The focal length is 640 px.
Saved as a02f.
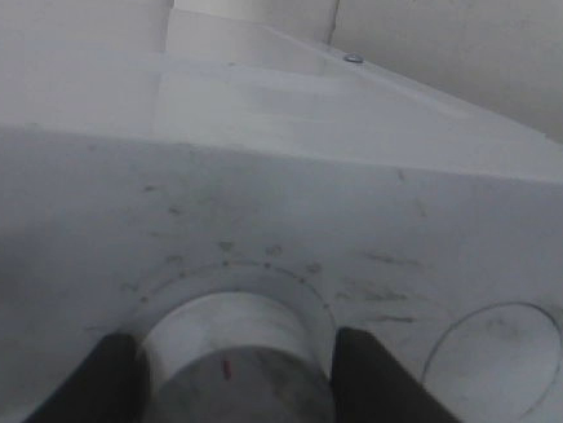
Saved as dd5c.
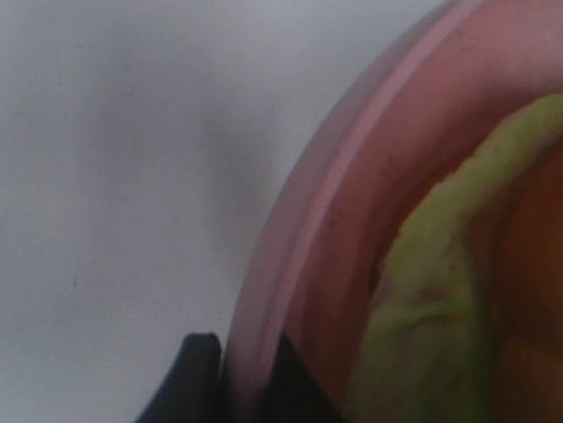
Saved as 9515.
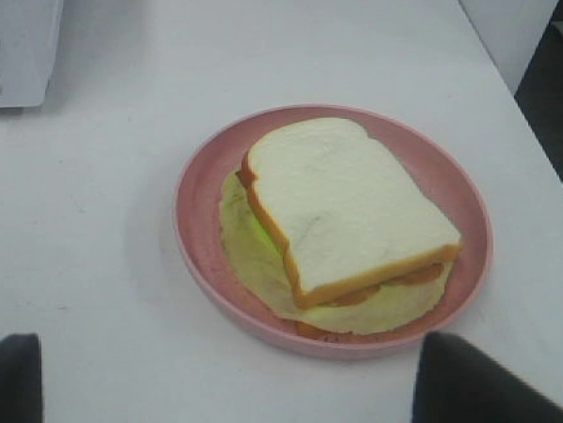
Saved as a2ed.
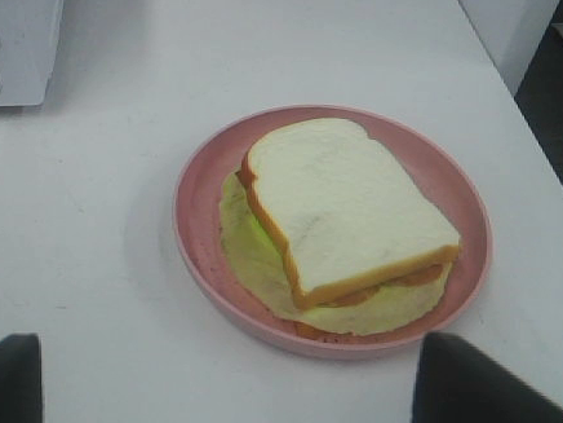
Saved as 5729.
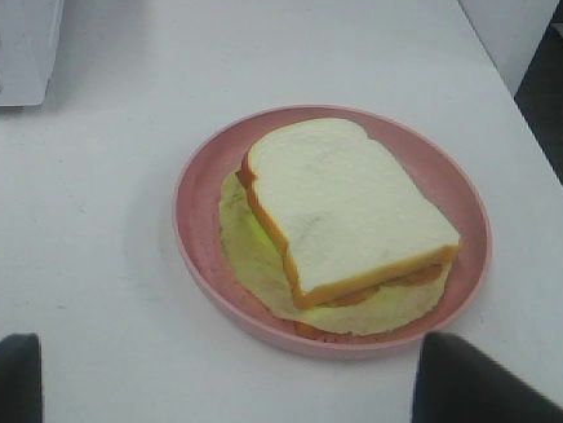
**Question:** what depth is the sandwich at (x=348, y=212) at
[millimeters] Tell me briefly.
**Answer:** It's about 409 millimetres away.

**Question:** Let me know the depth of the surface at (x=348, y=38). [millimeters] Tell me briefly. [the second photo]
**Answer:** It's 277 millimetres away.

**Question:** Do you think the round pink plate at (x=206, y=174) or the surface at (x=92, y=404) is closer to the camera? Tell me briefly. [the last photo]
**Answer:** Going with the surface at (x=92, y=404).

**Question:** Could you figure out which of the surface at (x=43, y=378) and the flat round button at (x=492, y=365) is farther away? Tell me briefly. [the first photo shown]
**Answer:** Looks like the flat round button at (x=492, y=365).

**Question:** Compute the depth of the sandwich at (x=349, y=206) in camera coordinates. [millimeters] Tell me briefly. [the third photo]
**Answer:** Somewhere near 413 millimetres.

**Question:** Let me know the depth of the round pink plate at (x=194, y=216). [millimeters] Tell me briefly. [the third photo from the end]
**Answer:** That's 445 millimetres.

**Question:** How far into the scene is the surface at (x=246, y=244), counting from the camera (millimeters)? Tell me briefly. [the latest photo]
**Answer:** The surface at (x=246, y=244) sits about 423 millimetres away.

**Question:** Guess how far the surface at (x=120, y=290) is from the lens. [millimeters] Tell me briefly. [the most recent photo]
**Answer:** About 419 millimetres.

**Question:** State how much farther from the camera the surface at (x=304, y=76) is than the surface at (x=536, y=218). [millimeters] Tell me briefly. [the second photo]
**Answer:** Roughly 148 millimetres.

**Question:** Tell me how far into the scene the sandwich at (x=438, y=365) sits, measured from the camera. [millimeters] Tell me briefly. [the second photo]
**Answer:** Around 125 millimetres.

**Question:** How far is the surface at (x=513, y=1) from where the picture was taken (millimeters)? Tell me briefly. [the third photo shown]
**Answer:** I'd say 587 millimetres.

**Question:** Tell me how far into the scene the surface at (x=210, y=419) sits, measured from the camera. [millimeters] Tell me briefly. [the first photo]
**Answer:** About 108 millimetres.

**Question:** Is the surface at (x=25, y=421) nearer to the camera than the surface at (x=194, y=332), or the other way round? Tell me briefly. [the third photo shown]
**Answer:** The surface at (x=25, y=421) is the nearer one.

